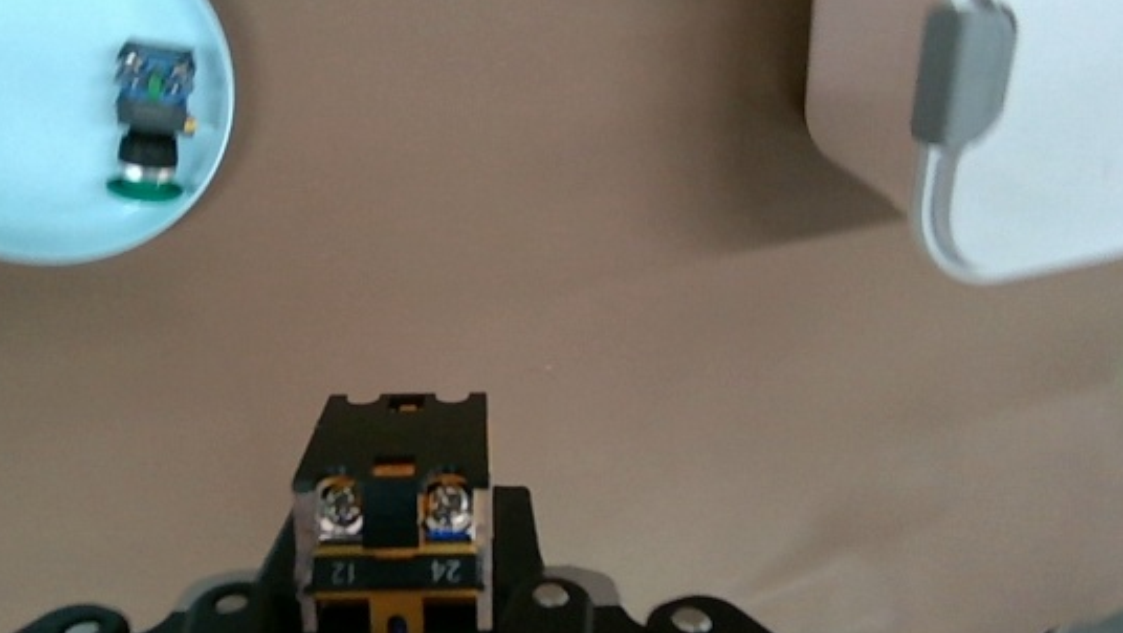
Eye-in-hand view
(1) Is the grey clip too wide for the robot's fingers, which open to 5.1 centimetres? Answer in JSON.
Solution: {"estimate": false}
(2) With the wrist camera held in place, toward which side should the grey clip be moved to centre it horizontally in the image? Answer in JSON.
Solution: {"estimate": "left"}
